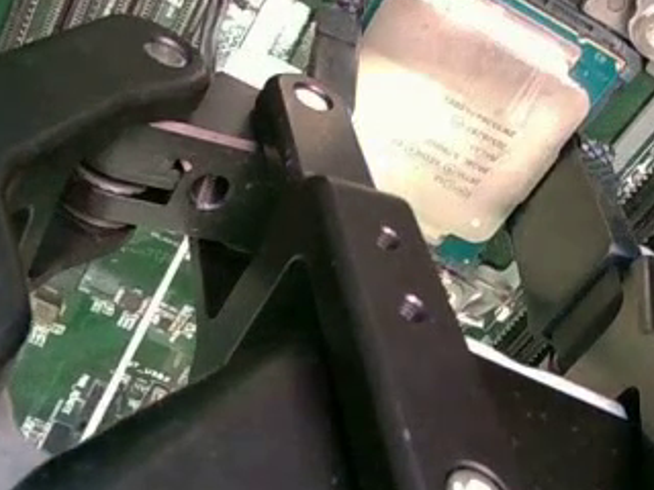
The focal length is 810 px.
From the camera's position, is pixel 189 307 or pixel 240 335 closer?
pixel 240 335

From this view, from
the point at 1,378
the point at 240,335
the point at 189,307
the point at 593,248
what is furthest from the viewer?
the point at 189,307

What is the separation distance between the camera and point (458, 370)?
73 millimetres

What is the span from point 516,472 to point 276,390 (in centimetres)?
2.1

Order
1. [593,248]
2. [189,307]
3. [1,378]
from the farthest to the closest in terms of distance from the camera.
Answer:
[189,307]
[593,248]
[1,378]

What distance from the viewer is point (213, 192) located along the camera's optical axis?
0.355 feet

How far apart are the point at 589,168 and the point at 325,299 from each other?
2.95 inches

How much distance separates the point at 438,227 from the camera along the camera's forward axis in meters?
0.15

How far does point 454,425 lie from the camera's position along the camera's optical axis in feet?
0.22

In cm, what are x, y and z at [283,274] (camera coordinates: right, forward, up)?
(-0.5, 8.9, -0.3)

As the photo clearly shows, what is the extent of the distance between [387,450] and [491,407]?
1.2 centimetres

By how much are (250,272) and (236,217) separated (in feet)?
0.04

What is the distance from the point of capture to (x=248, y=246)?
111 millimetres

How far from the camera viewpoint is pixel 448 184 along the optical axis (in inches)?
5.86

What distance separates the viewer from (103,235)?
0.359 feet

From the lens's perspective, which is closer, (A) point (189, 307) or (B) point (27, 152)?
(B) point (27, 152)

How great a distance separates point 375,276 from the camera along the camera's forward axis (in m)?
0.08

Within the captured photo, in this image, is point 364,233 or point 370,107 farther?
point 370,107

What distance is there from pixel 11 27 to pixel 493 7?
0.09 metres

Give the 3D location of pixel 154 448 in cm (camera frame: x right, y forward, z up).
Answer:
(-1.3, 6.3, -1.5)

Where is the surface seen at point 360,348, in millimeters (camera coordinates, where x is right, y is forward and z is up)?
(3, 71, -9)

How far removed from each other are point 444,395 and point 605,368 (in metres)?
0.04

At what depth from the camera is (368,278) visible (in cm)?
7.7
